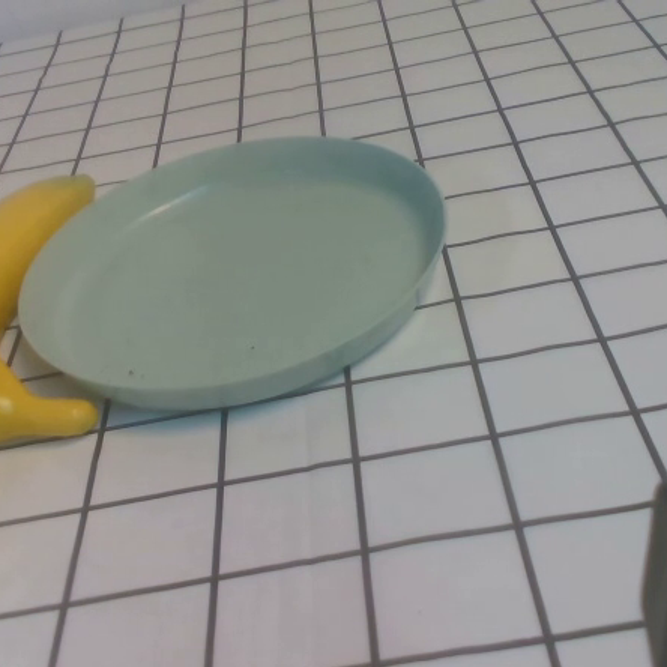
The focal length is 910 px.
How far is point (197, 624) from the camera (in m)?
0.280
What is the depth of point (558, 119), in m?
0.491
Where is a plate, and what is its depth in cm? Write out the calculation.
Location: (242, 271)
Edges: (22, 320), (442, 230)
Size in pixels = √((442 - 22)² + (320 - 230)²) = 430 px
Physical size ≈ 18.4 cm
Depth = focal length × physical size / size in pixels = 910 × 18.4 / 430 = 38.9 cm
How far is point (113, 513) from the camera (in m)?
0.322
